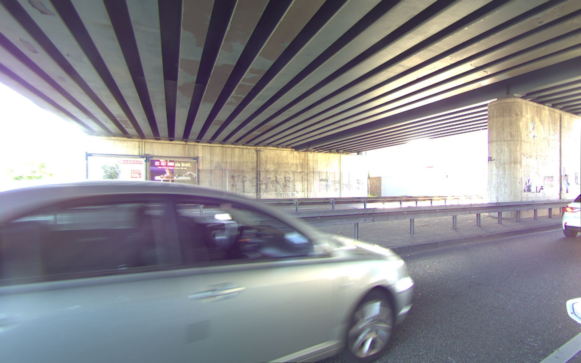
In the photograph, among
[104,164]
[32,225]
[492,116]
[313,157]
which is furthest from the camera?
[313,157]

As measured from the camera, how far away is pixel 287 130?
2164cm

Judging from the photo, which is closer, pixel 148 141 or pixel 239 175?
pixel 148 141

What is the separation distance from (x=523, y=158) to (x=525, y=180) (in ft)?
2.86

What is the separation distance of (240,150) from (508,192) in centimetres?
2013

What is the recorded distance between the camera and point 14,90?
479 inches

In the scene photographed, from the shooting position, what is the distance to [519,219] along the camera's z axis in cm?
1105

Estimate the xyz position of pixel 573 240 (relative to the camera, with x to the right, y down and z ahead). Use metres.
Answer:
(7.62, 1.47, 8.07)

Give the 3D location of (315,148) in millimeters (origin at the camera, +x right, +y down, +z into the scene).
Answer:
(2550, -3873, 34014)

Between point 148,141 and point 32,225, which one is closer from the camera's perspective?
point 32,225

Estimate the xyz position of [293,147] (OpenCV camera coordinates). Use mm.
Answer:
(88, -3496, 29849)

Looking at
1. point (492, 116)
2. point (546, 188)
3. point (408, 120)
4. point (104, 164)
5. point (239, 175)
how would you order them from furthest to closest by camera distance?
point (239, 175), point (104, 164), point (408, 120), point (546, 188), point (492, 116)

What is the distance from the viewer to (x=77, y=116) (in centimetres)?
1683

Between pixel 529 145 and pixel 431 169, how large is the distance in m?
63.6

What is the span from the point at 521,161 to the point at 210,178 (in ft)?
69.0

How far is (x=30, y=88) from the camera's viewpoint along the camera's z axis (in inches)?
512

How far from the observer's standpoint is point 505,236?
8.48 m

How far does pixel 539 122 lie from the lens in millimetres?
13196

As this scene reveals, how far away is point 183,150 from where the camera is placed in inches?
955

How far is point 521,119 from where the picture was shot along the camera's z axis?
40.4 ft

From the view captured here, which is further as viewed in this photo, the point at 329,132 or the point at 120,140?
the point at 329,132

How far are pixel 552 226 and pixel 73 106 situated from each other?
21.1 metres

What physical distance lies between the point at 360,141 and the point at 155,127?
1763cm
